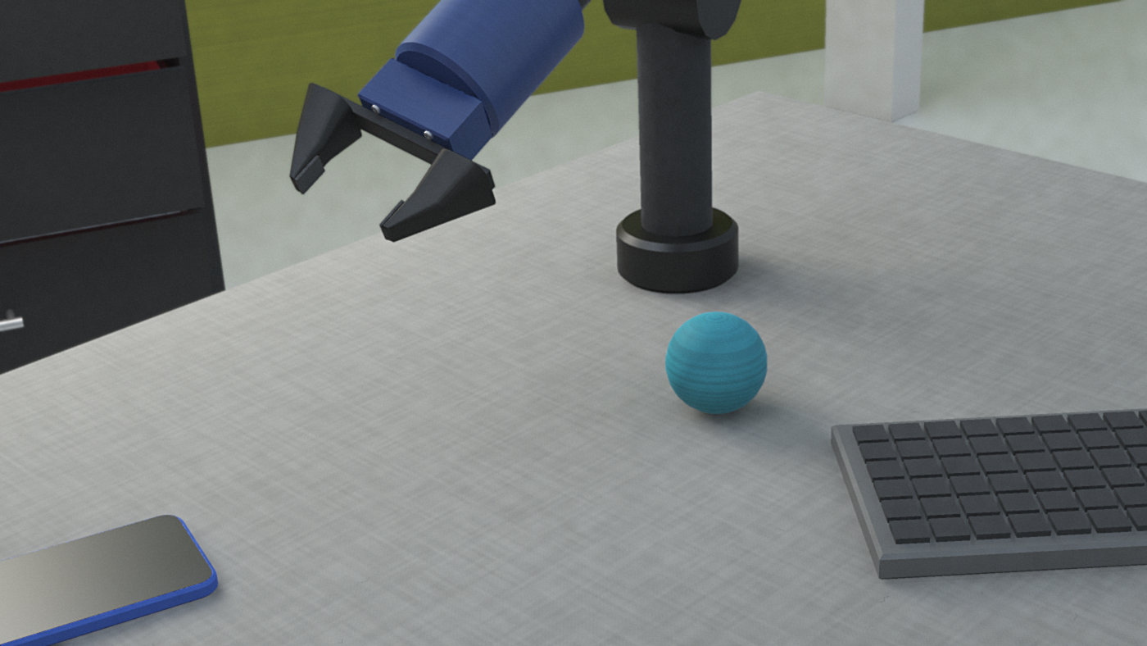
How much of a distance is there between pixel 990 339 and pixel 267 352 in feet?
1.443

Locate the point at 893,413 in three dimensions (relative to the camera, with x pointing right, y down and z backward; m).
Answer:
(0.177, 0.050, -0.942)

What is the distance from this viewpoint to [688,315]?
3.510ft

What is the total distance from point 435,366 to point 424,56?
9.77 inches

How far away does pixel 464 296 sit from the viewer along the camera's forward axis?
1.111 metres

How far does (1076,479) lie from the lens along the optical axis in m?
0.836

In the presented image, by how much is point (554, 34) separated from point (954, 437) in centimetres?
29.3

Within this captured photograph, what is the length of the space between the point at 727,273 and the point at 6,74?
2.829ft

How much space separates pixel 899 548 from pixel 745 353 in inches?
6.53

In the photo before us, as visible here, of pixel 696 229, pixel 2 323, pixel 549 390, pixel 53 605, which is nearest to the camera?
pixel 53 605

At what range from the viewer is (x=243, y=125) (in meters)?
3.595

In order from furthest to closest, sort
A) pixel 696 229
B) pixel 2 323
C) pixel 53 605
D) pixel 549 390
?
pixel 2 323 > pixel 696 229 > pixel 549 390 > pixel 53 605

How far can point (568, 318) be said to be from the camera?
107.3cm

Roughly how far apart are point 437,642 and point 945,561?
0.780 ft

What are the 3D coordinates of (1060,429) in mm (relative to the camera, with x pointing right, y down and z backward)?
(253, 55, -883)

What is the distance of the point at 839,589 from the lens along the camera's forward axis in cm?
78.9

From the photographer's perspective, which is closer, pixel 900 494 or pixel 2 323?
pixel 900 494

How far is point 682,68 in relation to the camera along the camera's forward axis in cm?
105.0

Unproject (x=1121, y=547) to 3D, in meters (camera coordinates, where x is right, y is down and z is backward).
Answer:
(0.255, 0.104, -0.790)

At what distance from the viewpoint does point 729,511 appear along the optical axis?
2.807 ft

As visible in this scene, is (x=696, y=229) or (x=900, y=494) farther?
(x=696, y=229)

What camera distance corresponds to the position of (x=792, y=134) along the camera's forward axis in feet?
4.513
